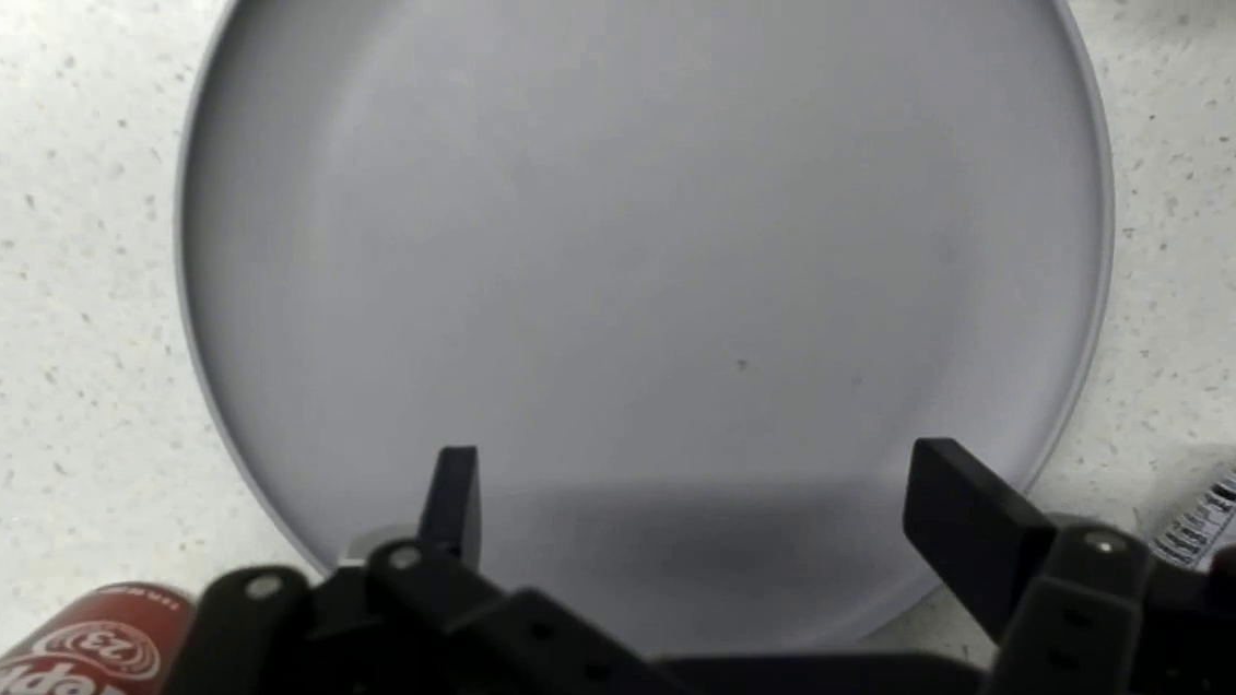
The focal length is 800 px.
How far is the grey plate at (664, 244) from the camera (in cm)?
23.4
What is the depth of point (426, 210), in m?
0.235
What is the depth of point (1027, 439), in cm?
24.4
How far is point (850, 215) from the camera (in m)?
0.239
